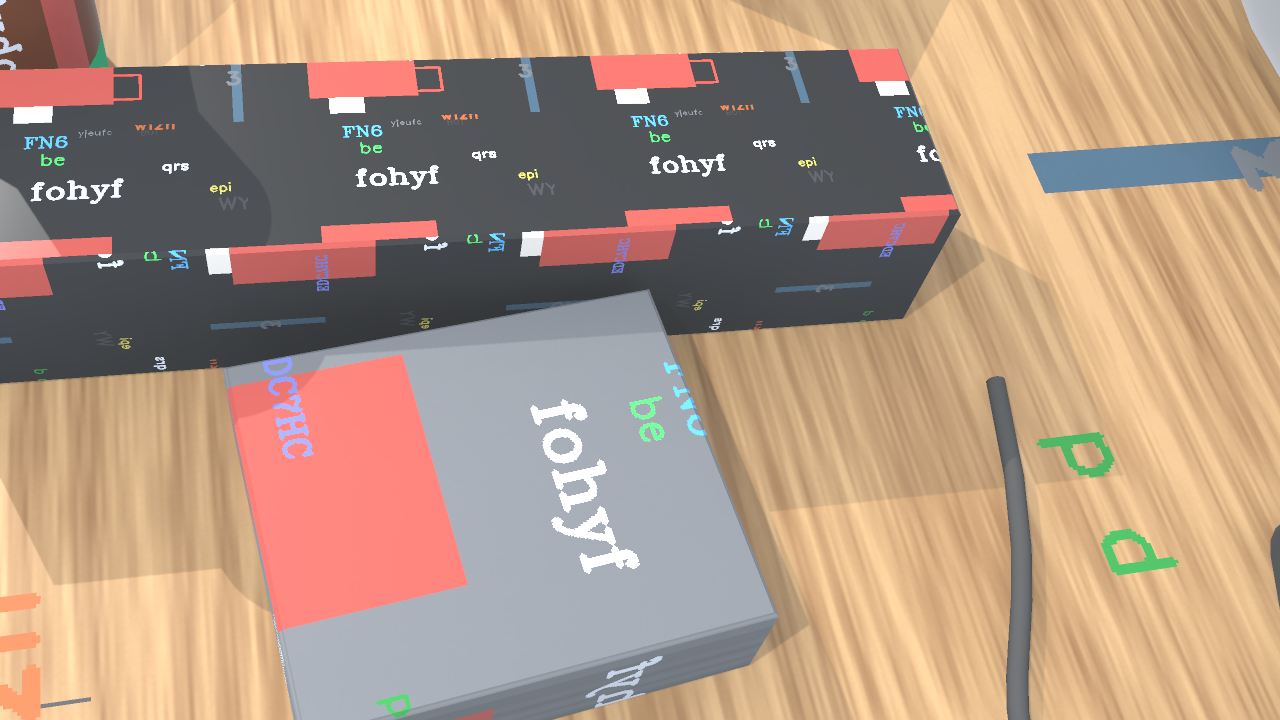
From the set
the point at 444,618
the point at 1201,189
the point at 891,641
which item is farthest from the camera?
the point at 1201,189

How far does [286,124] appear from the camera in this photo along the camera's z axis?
0.853 feet

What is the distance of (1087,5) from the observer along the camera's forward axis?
0.373m

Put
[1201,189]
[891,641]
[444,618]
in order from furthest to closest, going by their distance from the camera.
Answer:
[1201,189] → [891,641] → [444,618]

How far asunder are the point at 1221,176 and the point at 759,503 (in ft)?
0.515

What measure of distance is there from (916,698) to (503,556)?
8.3 centimetres

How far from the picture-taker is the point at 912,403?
0.969 ft

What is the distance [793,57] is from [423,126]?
79 millimetres

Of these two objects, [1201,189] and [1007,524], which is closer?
[1007,524]

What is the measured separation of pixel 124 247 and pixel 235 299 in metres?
0.023

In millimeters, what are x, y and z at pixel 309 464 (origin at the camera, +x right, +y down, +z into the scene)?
(-56, 18, 239)

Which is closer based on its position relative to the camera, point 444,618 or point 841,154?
point 444,618

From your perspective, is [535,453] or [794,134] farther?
[794,134]

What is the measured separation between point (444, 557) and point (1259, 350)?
0.641 feet

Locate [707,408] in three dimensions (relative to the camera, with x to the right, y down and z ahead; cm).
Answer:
(1.4, 1.0, 28.7)

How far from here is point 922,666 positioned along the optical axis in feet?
0.864

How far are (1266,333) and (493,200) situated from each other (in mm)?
183

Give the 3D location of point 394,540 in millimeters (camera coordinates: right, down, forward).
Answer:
(-41, 30, 234)

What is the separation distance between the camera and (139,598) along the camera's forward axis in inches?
9.72

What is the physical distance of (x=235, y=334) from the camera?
0.868 ft

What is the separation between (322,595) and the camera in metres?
0.227

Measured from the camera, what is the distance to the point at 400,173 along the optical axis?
0.847 feet

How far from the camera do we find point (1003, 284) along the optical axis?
31.7cm
